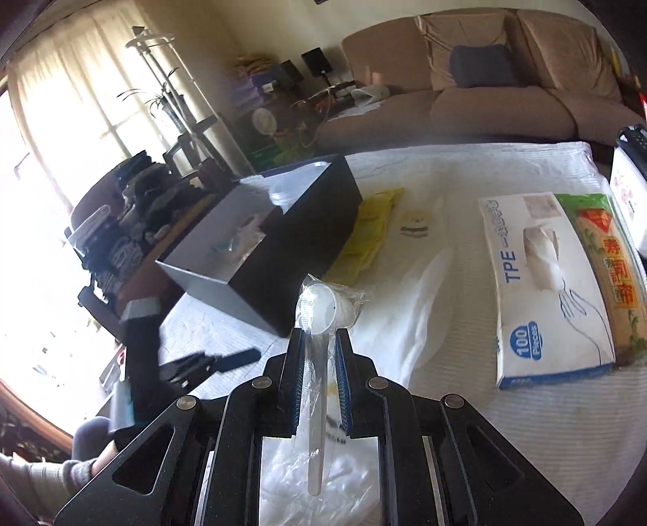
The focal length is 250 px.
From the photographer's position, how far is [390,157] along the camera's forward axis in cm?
52.4

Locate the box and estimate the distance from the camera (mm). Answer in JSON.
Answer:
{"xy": [283, 243], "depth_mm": 291}

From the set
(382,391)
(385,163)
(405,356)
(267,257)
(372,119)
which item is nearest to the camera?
(382,391)

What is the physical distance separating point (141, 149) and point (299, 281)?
66.57 inches

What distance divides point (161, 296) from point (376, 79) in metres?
1.66

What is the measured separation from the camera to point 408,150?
0.50 meters

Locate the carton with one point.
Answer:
(554,283)

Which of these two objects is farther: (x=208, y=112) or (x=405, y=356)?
(x=208, y=112)

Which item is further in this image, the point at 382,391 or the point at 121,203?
the point at 121,203

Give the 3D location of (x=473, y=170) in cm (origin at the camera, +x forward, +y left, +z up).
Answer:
(37.4, -29.0, 18.2)

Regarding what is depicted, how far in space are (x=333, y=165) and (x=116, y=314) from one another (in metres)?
0.96

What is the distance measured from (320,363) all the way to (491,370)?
0.568 ft

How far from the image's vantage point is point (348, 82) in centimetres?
127.1

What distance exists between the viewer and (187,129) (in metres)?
1.03

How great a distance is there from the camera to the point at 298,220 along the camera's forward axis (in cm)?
30.8

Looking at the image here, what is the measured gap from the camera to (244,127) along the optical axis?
1.72 metres

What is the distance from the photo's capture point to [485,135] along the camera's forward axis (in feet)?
2.25

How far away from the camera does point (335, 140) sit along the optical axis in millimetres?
1108

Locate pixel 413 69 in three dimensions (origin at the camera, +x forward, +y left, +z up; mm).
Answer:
(988, -535, 1119)
